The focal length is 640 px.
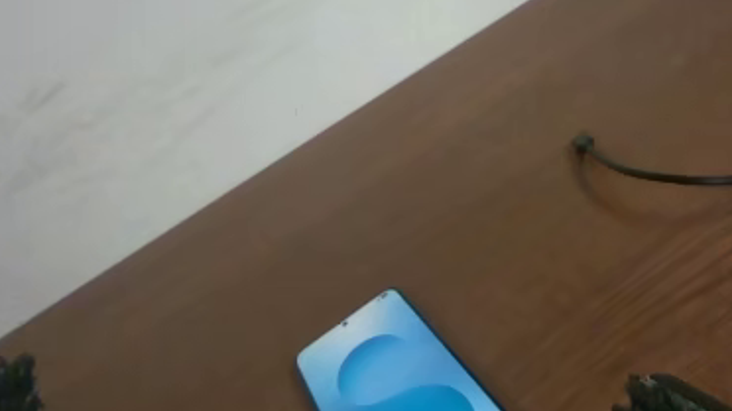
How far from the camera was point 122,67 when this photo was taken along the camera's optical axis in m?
0.561

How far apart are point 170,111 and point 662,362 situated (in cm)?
46.5

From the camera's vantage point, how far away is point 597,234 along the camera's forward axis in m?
0.358

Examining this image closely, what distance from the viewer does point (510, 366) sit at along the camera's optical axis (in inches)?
12.36

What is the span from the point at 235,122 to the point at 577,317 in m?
0.399

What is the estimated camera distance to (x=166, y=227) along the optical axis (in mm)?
628

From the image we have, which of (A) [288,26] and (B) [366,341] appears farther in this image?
(A) [288,26]

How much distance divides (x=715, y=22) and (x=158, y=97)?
465 mm

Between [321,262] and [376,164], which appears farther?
[376,164]

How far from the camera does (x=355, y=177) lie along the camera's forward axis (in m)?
0.538

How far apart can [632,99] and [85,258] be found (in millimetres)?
501

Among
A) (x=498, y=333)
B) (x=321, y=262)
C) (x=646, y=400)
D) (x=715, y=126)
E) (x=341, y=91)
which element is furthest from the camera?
(x=341, y=91)

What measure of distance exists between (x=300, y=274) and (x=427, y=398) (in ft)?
0.546

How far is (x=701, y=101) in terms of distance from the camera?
0.409m

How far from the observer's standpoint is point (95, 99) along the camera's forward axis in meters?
0.563

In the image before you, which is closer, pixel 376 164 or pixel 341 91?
pixel 376 164

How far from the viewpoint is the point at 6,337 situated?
597 mm

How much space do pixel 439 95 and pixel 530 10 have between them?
0.499 feet

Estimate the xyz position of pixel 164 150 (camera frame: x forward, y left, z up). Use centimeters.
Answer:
(60.1, 19.2, 5.3)

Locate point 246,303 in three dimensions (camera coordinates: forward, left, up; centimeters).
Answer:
(46.0, 8.6, -7.0)

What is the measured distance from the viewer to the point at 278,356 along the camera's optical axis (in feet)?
1.300

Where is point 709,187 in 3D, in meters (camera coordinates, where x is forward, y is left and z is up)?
(0.347, -0.183, 0.010)

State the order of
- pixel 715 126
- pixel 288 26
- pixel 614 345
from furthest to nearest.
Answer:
pixel 288 26, pixel 715 126, pixel 614 345
